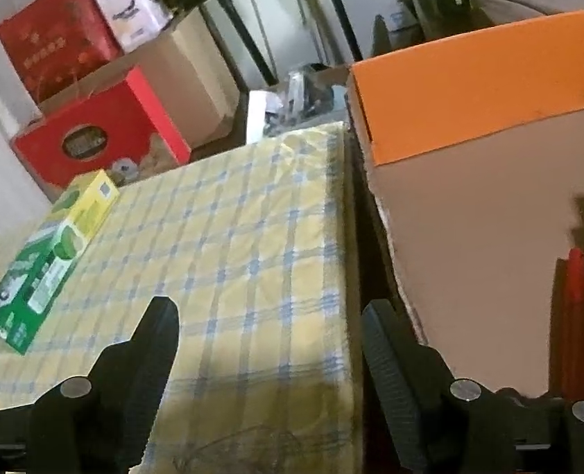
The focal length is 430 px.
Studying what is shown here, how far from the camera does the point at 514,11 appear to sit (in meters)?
0.634

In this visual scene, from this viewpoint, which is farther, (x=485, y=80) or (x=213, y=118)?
(x=213, y=118)

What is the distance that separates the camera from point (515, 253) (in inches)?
9.67

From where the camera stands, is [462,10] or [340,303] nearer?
[340,303]

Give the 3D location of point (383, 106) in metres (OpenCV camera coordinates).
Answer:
(0.073, -0.101, 0.319)

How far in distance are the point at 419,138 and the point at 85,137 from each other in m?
0.684

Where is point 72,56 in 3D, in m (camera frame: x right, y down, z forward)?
(-0.447, -0.360, 0.729)

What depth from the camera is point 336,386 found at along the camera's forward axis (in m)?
0.224

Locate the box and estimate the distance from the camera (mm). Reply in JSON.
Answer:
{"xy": [467, 87], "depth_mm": 310}

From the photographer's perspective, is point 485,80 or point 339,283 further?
point 485,80

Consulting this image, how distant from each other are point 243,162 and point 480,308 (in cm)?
28.3

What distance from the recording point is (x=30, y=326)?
352mm

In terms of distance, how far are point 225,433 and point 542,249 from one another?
0.724 feet

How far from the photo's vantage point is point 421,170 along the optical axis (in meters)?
0.334

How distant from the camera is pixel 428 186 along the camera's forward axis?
32.0cm

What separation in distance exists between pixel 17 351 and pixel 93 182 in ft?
0.690

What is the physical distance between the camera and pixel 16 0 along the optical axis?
2.616 ft

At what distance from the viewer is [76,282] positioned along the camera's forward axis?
15.44 inches
